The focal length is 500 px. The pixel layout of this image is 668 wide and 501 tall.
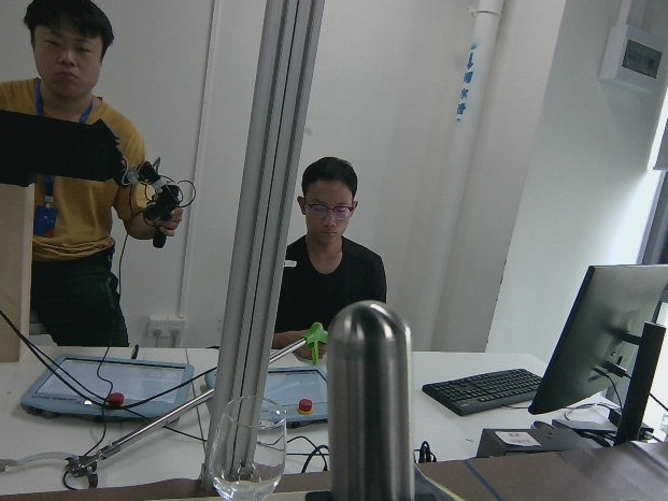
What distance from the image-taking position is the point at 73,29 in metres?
1.50

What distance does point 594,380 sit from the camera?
1105 mm

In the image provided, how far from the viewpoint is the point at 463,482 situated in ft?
2.57

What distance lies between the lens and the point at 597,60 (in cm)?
226.2

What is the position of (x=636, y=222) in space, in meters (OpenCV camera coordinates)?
(1.576, -0.149, 2.595)

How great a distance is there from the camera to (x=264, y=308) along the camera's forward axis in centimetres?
63.0

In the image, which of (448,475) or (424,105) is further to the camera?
(424,105)

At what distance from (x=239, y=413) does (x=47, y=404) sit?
25.16 inches

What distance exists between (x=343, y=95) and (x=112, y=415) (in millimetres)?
2062

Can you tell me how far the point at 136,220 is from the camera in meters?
1.65

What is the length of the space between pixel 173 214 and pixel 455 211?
1.67m

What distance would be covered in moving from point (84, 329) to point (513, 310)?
1861 mm

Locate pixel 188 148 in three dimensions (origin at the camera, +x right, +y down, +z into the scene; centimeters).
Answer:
(-70.3, -49.3, 243.4)

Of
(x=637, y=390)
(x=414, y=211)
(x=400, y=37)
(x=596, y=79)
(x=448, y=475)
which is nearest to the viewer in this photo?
(x=448, y=475)

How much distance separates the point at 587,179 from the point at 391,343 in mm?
2606

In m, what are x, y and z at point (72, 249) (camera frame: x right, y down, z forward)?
(-0.816, -0.002, 1.567)

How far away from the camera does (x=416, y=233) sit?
286.1cm

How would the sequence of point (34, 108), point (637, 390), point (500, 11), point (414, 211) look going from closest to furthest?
1. point (637, 390)
2. point (34, 108)
3. point (500, 11)
4. point (414, 211)

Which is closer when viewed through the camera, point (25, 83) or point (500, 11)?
point (25, 83)

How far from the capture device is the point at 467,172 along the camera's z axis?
258.2 cm

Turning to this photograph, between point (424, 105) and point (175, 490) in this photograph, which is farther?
point (424, 105)

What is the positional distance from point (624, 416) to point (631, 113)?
1874 millimetres

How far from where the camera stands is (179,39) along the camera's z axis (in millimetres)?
2319
